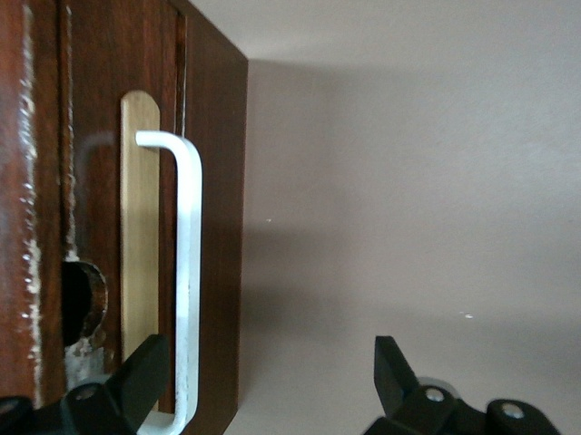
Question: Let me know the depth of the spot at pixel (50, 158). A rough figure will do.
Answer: 0.14m

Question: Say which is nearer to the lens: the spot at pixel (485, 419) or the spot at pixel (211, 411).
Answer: the spot at pixel (485, 419)

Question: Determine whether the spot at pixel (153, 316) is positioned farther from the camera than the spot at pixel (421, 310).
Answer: no

